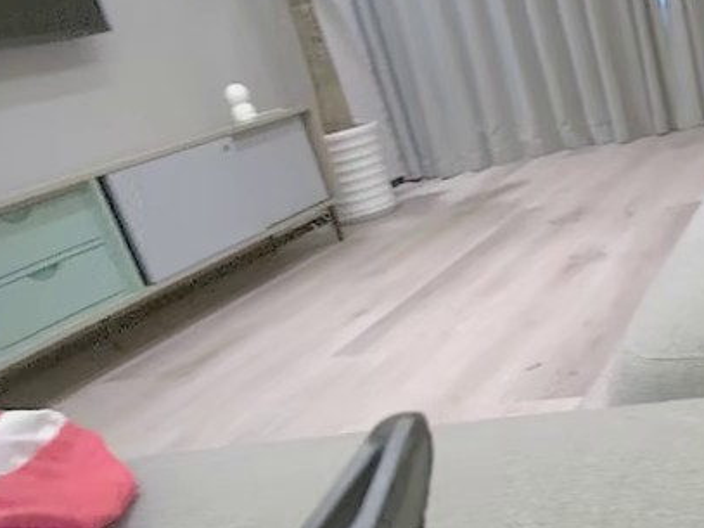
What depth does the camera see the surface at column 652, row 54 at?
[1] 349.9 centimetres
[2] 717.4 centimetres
1
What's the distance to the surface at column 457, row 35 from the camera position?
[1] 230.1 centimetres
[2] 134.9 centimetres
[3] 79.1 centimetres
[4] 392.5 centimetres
4
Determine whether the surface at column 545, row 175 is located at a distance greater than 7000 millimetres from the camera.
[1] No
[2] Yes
1
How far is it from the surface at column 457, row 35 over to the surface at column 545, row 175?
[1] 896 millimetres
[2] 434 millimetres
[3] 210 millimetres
1
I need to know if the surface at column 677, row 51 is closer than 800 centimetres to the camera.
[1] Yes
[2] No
1
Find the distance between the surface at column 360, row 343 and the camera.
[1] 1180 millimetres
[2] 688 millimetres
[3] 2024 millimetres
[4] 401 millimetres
3
